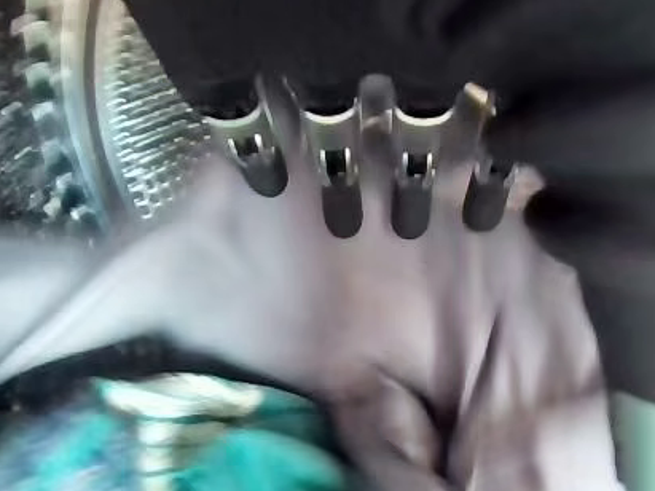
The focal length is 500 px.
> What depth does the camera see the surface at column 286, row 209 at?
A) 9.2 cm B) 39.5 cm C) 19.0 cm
C) 19.0 cm
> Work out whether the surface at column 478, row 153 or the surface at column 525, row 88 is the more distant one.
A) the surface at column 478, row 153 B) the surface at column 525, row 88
A) the surface at column 478, row 153
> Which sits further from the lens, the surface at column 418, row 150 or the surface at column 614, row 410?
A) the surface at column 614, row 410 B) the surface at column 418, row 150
B) the surface at column 418, row 150
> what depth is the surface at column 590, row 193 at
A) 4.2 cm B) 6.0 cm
B) 6.0 cm
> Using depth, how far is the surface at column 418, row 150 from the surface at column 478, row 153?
2.0 cm
